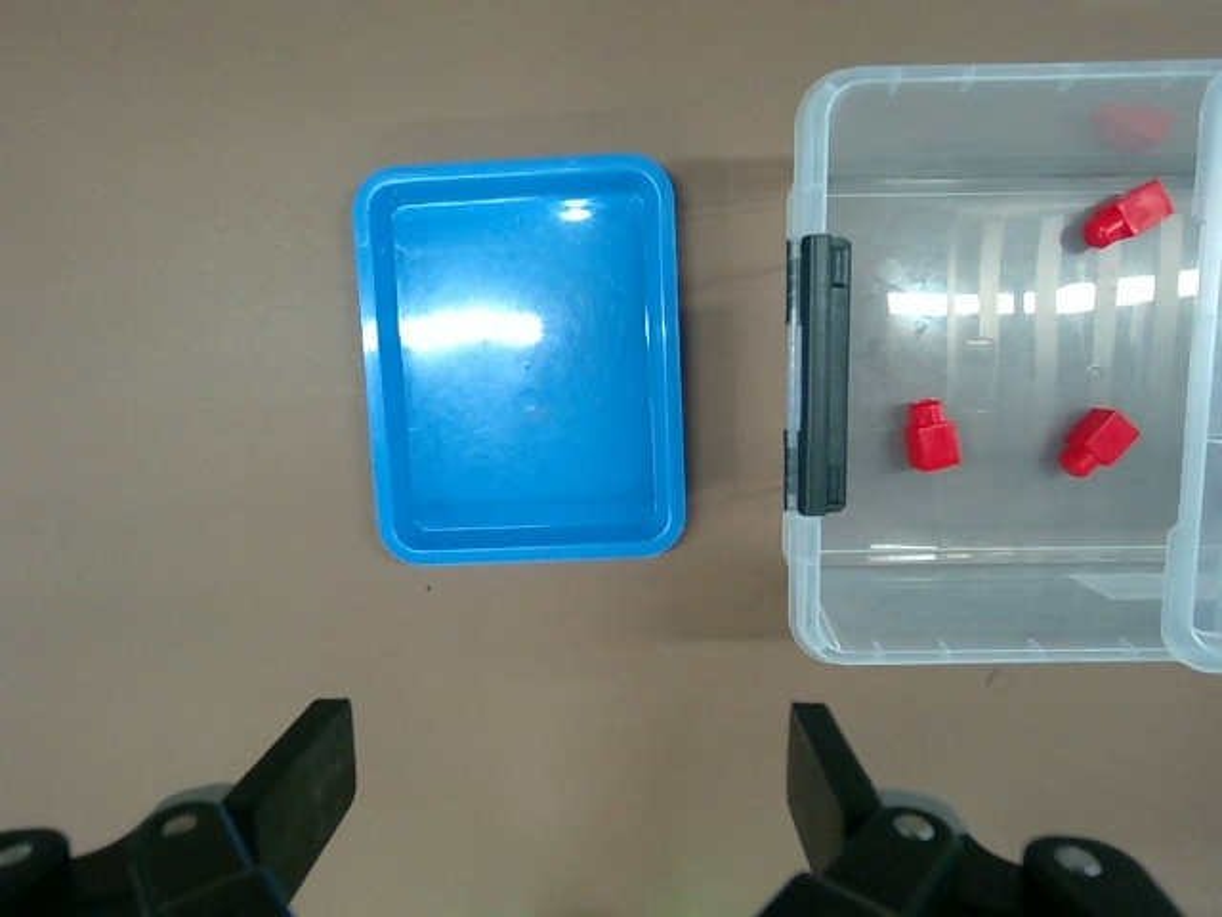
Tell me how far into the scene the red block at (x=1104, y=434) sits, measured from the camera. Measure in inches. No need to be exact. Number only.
24

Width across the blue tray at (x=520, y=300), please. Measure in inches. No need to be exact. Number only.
10

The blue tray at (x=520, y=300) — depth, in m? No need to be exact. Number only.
0.63

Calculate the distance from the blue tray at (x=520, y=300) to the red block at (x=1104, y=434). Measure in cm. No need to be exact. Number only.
50

